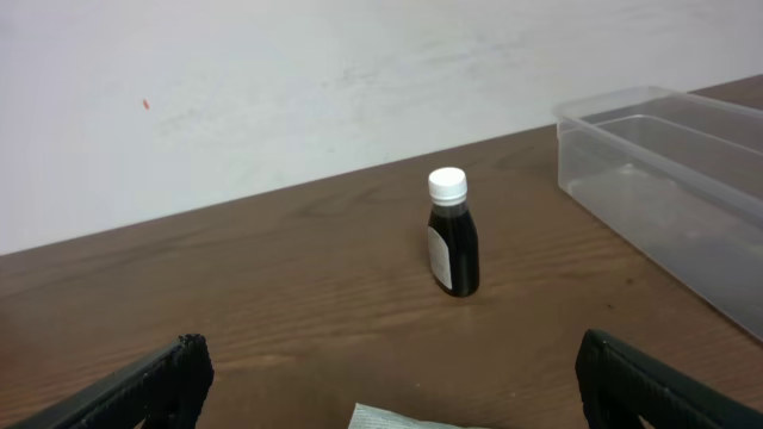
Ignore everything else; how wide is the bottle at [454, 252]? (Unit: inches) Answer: Just about 1.5 inches.
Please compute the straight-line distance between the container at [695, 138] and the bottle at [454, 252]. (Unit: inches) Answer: ~11.6 inches
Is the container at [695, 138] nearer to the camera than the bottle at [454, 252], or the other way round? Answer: The bottle, I think.
